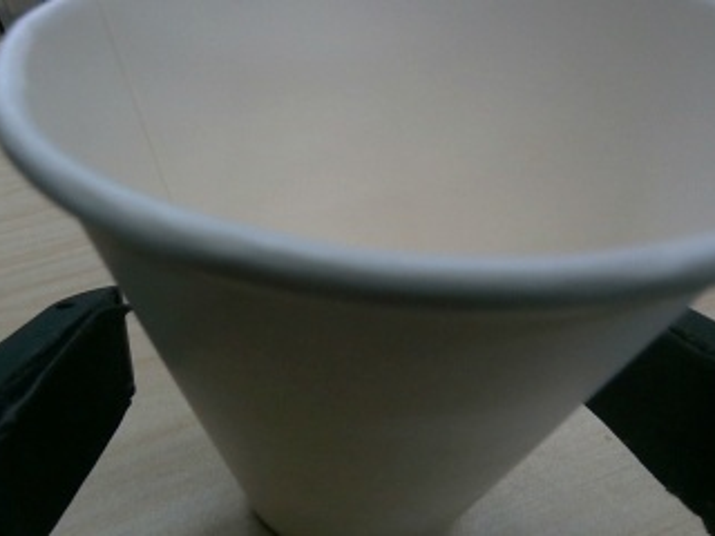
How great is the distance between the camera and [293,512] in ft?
0.282

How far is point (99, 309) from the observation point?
74mm

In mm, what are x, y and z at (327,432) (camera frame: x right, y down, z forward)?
(-4, 19, 55)

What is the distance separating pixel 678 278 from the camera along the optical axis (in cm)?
3.6

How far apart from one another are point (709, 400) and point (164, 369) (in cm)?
13.6

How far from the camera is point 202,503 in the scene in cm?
12.3

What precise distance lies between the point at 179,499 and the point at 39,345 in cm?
7.7

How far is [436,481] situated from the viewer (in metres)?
0.068

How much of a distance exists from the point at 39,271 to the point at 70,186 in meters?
0.171

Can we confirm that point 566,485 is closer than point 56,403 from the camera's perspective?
No

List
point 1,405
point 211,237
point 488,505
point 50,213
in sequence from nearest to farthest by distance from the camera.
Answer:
point 211,237, point 1,405, point 488,505, point 50,213

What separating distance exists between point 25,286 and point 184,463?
0.097m

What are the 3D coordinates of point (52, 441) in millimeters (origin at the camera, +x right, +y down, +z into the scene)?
(-43, 24, 64)

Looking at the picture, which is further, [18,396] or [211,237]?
[18,396]

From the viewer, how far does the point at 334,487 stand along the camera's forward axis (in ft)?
0.230

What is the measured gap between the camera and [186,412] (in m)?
0.140

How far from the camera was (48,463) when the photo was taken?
6.4 centimetres
